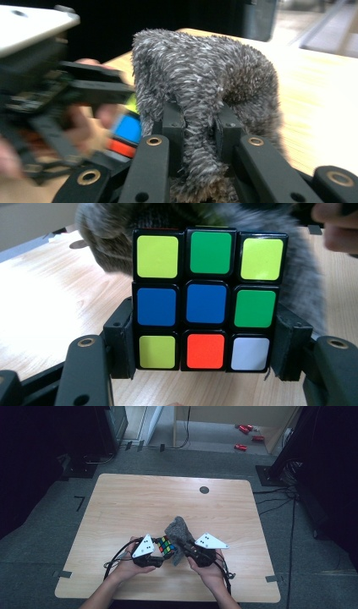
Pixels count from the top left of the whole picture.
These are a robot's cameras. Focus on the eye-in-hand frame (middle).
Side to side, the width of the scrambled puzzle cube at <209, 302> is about 59mm.
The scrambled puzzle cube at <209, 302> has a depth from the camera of 76mm.
